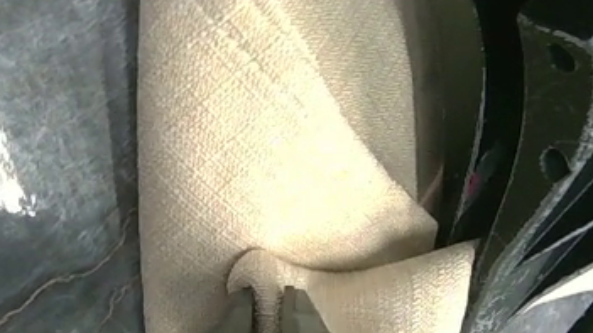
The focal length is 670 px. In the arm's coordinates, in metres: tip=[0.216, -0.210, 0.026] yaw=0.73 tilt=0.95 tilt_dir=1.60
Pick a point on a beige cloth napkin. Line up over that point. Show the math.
Beige cloth napkin: pixel (286, 178)
Where the gripper would land: (211, 287)
Error right in the picture ~ 0.010 m
Error up in the picture ~ 0.028 m
Picture right, in the arm's axes = (cos(yaw), sin(yaw)) = (cos(0.73), sin(0.73)) = (0.745, 0.667)
Picture up, in the arm's axes = (-sin(yaw), cos(yaw)) = (-0.667, 0.745)
Move = error right * picture right + error up * picture up = 0.010 * (0.745, 0.667) + 0.028 * (-0.667, 0.745) = (-0.011, 0.028) m
Goal = tip + move = (0.216, -0.210) + (-0.011, 0.028) = (0.205, -0.182) m
Distance to move = sqrt((-0.011)**2 + 0.028**2) = 0.030 m
Lined up before the move (within 0.02 m)? 0.030 >= 0.02, so no
